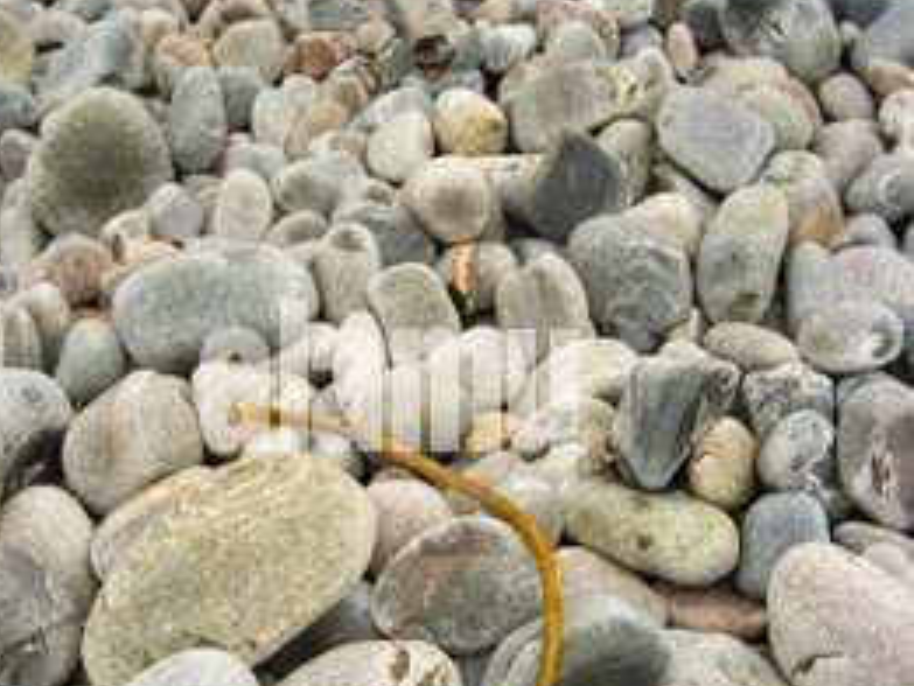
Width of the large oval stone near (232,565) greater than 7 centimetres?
Yes.
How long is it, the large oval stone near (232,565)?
Roughly 18.0 centimetres.
